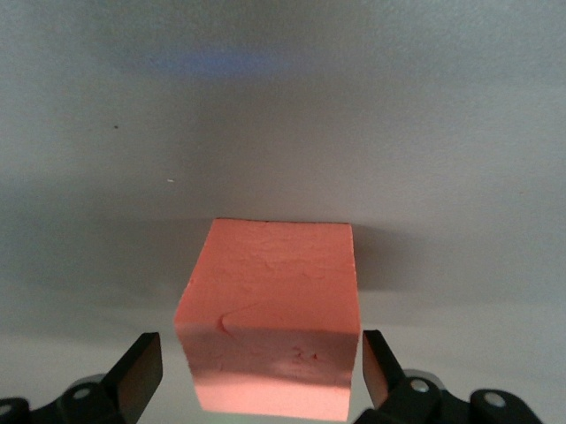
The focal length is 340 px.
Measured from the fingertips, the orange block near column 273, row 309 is 5 centimeters away.
